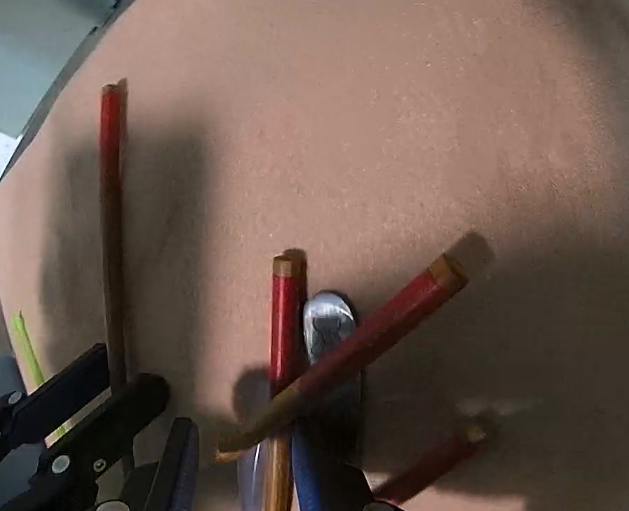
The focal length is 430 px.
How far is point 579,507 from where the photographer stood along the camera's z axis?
0.255 feet

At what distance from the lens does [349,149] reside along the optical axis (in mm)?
104

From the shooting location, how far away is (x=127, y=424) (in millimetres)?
127

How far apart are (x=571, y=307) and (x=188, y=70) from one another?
127 mm

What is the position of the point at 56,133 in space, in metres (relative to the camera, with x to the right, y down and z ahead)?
(-0.121, -0.064, 0.177)

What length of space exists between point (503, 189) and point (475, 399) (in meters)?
0.05

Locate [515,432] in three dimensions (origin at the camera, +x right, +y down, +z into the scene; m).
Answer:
(0.049, 0.039, 0.087)

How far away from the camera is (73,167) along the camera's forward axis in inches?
6.67

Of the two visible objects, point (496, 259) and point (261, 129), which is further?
point (261, 129)

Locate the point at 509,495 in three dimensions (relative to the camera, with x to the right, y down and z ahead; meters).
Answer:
(0.051, 0.056, 0.087)

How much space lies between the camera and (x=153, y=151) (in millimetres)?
140

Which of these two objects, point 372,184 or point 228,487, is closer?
point 372,184

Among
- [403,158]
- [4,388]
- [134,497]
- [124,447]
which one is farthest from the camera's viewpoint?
[4,388]

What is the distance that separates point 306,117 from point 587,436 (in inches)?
4.06

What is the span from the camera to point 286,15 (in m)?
0.11

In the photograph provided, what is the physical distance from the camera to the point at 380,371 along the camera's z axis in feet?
0.34

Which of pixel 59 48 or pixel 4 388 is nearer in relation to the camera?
pixel 59 48

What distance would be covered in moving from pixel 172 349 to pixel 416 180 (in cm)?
9.9

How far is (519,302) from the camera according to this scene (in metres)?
0.09

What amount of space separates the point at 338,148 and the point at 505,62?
47 millimetres

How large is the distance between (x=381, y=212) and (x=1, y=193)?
0.818ft

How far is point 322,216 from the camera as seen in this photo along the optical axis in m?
0.11

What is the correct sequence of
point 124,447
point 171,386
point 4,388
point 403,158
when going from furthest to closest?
point 4,388 > point 171,386 > point 124,447 > point 403,158
